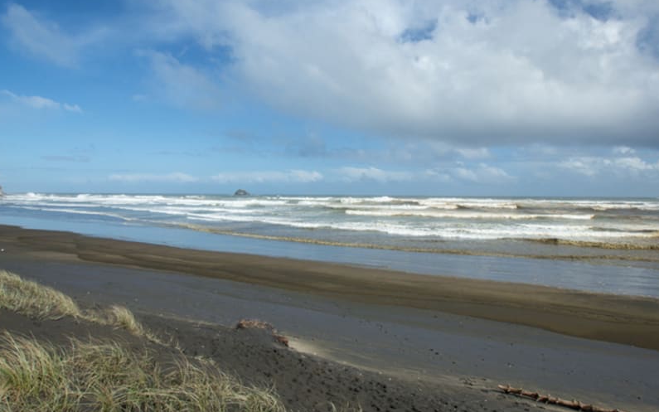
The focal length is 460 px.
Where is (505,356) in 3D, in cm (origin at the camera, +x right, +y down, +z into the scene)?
(277, 238, 740)

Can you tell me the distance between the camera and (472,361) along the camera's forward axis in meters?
7.03

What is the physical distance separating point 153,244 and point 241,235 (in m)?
5.66

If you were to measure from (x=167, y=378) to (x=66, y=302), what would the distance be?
3.63 meters

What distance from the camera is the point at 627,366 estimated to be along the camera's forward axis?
23.4 ft

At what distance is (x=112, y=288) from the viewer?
1094cm

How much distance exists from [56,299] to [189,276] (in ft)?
19.7

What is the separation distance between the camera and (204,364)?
201 inches

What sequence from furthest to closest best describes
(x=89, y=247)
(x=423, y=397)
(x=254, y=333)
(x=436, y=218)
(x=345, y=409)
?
(x=436, y=218), (x=89, y=247), (x=254, y=333), (x=423, y=397), (x=345, y=409)

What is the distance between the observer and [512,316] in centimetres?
986

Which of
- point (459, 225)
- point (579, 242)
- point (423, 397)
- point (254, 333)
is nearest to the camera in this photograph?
point (423, 397)

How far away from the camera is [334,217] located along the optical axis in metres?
38.8

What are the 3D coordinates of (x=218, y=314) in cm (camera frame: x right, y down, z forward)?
(-222, 217, 904)

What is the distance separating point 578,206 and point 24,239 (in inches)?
2717

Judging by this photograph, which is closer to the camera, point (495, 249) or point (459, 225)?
point (495, 249)

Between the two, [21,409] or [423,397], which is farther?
[423,397]

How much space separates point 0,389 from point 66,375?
561 mm

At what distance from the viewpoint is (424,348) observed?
755 centimetres

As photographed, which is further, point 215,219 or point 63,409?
point 215,219

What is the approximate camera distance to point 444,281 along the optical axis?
42.6 ft

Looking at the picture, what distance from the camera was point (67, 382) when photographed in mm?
3563

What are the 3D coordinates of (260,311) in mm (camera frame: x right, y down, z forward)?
(-1445, 2207, 9530)

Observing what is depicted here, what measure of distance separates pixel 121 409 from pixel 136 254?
1468 cm
